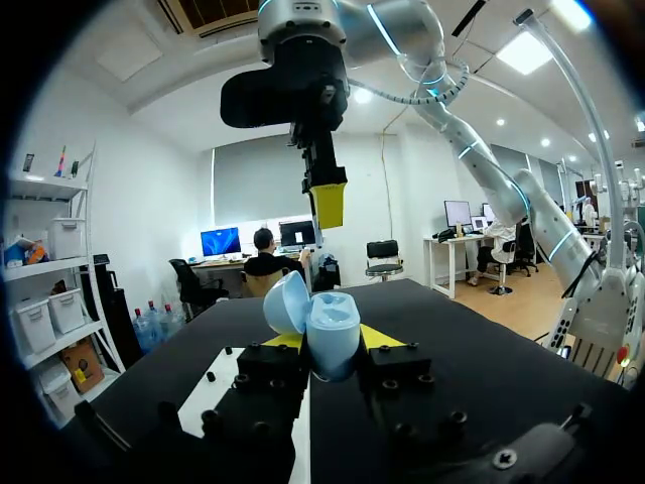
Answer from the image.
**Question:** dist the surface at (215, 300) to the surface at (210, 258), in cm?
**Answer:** 89.5 centimeters.

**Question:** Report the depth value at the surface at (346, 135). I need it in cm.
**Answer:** 277.4 centimeters.

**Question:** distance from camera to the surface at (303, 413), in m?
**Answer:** 0.174 meters.

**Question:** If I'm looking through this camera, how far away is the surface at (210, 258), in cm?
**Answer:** 259.3 centimeters.

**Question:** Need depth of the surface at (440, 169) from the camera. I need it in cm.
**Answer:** 261.0 centimeters.

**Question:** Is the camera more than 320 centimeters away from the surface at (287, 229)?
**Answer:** No.

